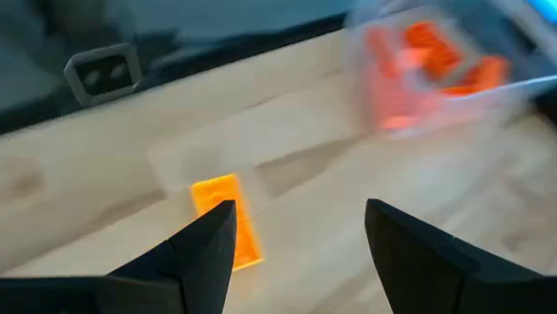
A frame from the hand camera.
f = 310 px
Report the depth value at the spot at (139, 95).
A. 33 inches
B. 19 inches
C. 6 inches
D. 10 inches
D
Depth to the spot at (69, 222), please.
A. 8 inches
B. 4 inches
A
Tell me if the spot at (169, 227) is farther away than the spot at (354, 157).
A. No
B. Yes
A
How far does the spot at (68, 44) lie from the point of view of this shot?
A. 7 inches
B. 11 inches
B
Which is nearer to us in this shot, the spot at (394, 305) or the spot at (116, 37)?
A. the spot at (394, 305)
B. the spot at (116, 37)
A
